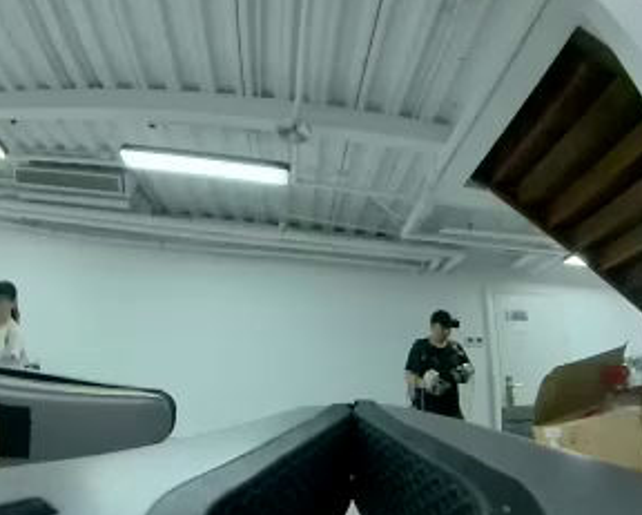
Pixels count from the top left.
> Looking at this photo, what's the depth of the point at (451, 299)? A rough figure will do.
3.4 metres
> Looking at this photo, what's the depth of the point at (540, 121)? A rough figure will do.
1.7 metres
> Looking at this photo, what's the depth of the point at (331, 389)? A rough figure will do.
2.9 metres
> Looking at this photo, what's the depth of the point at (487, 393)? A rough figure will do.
3.0 metres
